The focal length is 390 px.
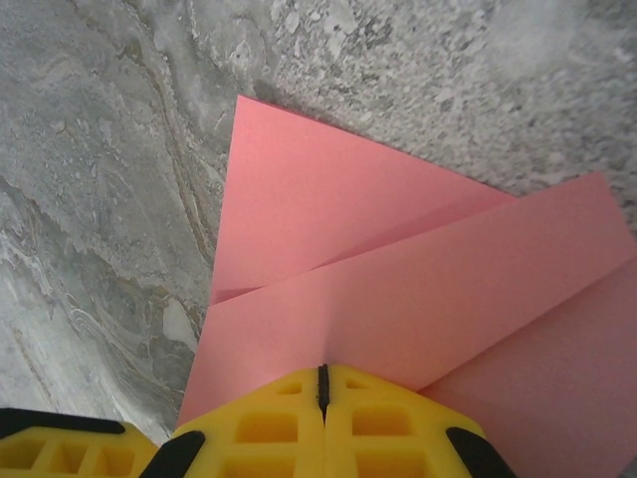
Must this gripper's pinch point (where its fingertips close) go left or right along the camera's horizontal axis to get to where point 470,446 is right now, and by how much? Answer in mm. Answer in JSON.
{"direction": "right", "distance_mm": 21}

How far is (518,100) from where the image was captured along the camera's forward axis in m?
0.060

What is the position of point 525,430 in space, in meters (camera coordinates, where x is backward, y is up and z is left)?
(-0.068, -0.034, -0.036)

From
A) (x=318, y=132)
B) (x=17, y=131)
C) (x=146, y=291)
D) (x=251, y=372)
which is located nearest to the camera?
(x=318, y=132)

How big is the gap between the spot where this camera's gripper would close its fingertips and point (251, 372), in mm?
28

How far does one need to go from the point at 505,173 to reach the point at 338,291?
4.1 centimetres

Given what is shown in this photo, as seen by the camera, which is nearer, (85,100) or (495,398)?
(495,398)

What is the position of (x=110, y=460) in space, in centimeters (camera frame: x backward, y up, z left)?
(-11.7, -6.7, 6.4)

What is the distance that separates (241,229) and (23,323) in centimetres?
24.3

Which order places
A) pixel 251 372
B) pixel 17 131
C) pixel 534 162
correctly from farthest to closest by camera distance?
pixel 17 131, pixel 251 372, pixel 534 162

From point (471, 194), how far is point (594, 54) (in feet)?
0.083

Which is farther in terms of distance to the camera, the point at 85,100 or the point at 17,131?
the point at 17,131

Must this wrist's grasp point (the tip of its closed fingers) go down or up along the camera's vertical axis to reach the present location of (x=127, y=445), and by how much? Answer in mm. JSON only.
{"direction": "down", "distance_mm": 29}

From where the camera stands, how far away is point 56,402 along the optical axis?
0.246 metres

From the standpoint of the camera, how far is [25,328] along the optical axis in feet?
0.843

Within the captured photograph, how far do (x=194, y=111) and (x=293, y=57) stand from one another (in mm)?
38

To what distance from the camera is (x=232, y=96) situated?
9.8 cm

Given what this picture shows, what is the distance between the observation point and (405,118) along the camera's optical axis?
72 millimetres

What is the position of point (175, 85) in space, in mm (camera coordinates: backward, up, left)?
(-111, 44, 41)

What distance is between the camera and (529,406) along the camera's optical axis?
0.067 meters

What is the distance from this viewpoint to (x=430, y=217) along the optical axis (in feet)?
0.233

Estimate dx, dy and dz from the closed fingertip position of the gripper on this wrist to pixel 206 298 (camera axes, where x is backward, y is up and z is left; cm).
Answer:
(-2.8, 1.7, 3.7)

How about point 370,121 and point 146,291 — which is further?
point 146,291

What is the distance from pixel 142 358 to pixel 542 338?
0.483ft

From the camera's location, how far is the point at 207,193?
0.112m

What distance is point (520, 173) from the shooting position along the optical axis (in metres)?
0.062

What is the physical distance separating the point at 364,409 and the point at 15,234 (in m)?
0.251
